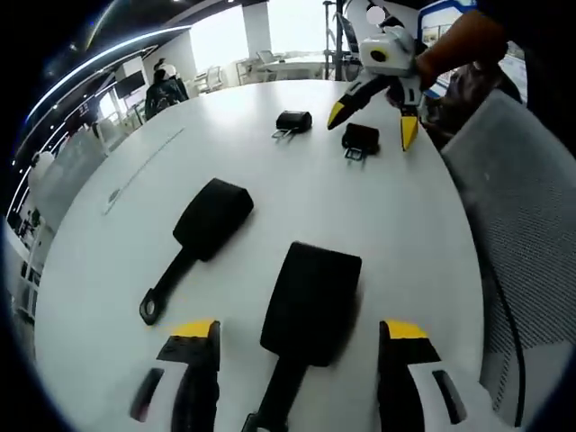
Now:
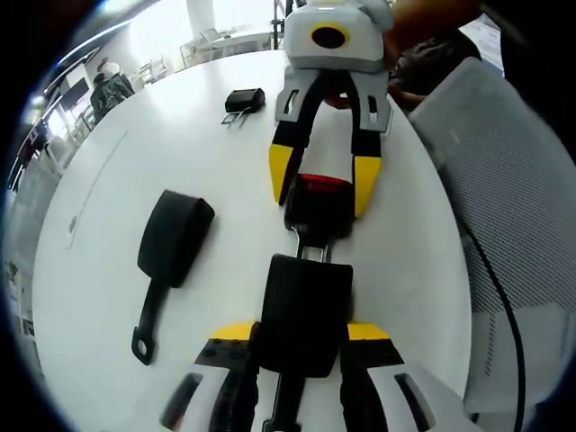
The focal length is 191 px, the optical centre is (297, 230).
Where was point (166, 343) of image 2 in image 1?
[175, 308]
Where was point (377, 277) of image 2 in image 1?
[392, 285]
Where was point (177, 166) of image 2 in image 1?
[226, 166]
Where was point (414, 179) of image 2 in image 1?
[438, 204]
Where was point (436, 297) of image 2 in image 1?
[448, 315]
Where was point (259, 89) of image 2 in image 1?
[307, 113]
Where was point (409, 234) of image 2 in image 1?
[427, 251]
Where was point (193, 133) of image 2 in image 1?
[245, 142]
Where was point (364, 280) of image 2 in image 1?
[378, 285]
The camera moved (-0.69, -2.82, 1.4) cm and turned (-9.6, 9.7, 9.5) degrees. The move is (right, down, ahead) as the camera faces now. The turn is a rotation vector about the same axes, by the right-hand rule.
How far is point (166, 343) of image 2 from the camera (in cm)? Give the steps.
Match in image 1: (175, 308)
Lens distortion: too large to triangulate
Estimated depth: about 11.1 cm
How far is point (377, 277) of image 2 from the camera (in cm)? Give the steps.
Match in image 1: (392, 285)
Lens distortion: too large to triangulate
Estimated depth: about 13.7 cm
